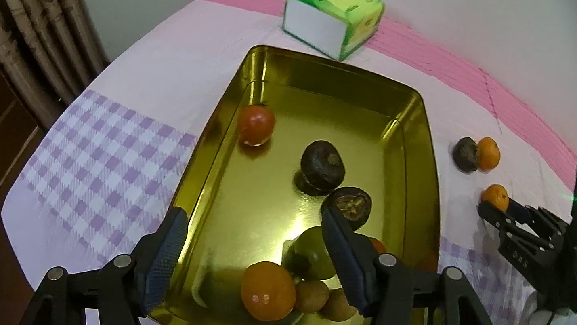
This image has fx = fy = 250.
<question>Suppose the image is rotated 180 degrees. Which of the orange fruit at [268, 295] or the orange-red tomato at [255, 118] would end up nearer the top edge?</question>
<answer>The orange fruit.</answer>
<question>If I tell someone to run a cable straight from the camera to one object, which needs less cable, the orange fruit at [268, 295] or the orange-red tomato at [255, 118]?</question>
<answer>The orange fruit.</answer>
